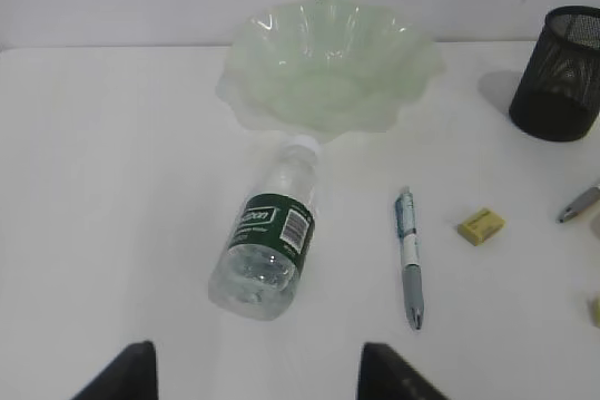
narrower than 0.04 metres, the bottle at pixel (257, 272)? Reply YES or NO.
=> NO
